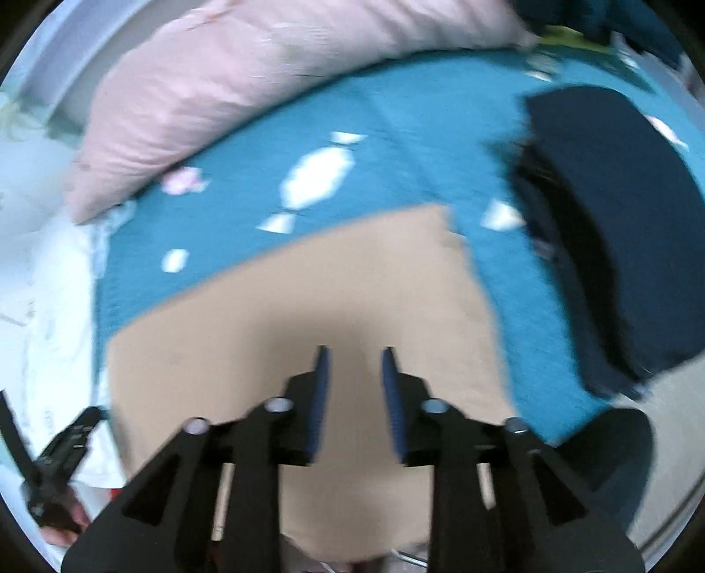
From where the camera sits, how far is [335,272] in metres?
0.260

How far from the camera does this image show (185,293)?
0.982ft

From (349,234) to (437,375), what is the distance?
15.6 centimetres

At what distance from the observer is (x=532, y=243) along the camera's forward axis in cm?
24.6

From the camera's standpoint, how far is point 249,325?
0.883 ft

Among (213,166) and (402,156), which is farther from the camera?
(213,166)

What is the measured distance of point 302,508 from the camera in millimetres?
201

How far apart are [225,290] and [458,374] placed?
0.257 meters

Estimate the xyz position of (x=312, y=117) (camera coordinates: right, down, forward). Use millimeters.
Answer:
(-66, -281, 376)

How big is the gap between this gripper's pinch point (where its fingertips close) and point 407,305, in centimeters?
12.4

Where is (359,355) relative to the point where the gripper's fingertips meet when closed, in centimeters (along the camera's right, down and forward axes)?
(0.5, 2.1, 11.0)

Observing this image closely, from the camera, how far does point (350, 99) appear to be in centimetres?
36.9

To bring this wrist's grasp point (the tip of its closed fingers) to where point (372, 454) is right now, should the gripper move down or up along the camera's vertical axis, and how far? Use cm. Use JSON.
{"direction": "down", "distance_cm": 10.8}

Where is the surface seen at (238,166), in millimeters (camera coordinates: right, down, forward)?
(-187, -202, 385)

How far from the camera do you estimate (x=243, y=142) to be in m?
0.400

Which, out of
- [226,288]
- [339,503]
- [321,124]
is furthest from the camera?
[321,124]

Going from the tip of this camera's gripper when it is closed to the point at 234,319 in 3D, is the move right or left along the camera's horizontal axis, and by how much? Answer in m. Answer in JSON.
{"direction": "left", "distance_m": 0.129}

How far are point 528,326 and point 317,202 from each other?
0.280 m

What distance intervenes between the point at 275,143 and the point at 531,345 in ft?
1.451

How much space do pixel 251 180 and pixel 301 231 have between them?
0.138 meters

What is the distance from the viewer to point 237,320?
0.273 meters

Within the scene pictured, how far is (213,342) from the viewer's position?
0.269m

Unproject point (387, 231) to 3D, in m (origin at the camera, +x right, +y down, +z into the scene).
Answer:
(0.033, -0.057, 0.259)

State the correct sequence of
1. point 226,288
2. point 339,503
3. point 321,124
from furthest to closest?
point 321,124 → point 226,288 → point 339,503

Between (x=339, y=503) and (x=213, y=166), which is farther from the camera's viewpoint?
(x=213, y=166)

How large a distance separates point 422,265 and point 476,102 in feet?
1.010

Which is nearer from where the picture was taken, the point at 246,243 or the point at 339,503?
the point at 339,503
